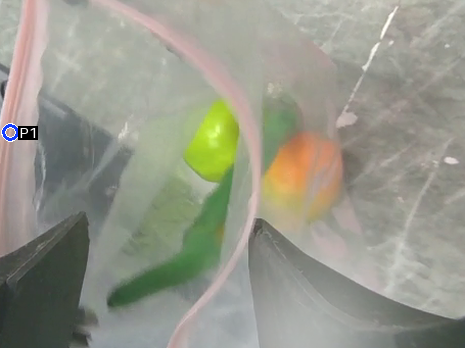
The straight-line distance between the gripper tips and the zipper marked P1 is 6 cm.
